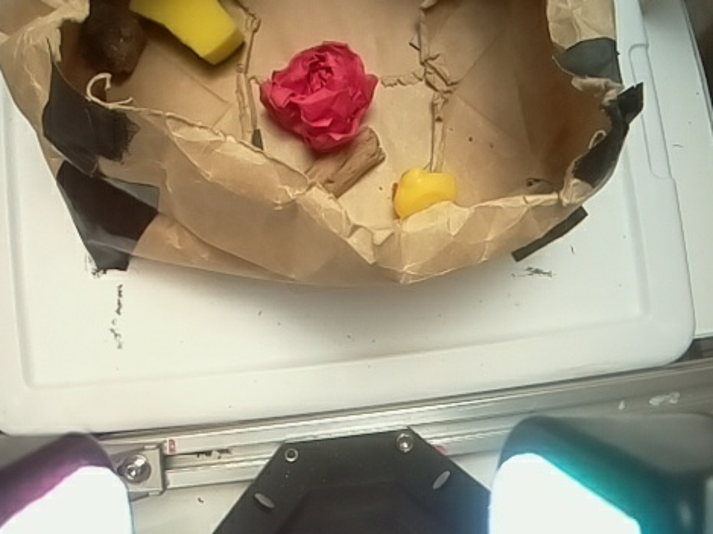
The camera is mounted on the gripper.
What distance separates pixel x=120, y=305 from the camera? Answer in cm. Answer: Its depth is about 26.6 cm.
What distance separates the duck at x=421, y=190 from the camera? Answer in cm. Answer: It's roughly 27.1 cm from the lens.
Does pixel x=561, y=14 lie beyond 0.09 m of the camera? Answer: Yes
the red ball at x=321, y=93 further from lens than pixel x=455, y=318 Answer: No
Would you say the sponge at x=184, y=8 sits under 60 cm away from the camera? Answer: Yes
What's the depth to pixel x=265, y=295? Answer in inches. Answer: Its depth is about 10.9 in.
